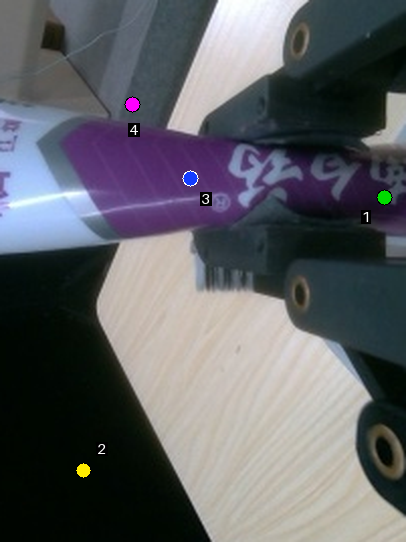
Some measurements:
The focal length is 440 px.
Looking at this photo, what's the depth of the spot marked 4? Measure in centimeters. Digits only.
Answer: 157.1
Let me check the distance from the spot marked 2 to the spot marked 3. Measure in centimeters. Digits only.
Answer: 87.1
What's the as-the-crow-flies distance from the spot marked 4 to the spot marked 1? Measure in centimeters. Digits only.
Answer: 163.5
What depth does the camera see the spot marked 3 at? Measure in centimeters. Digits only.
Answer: 8.1
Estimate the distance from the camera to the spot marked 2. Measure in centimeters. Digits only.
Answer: 83.4
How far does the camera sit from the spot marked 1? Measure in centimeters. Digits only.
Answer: 8.0
